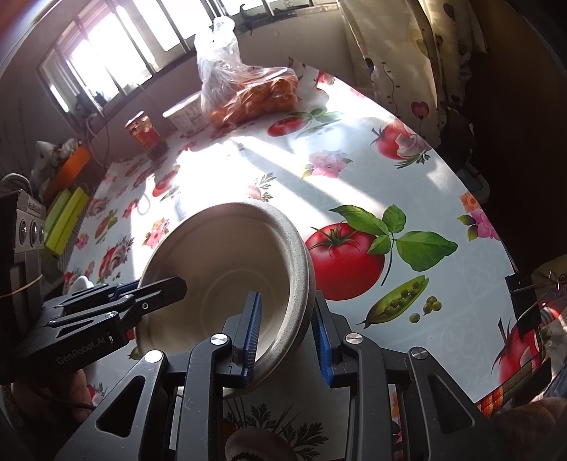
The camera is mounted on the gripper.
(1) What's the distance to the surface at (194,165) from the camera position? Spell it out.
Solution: fourteen inches
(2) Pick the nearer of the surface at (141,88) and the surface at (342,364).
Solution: the surface at (342,364)
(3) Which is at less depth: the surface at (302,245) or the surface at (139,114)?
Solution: the surface at (302,245)
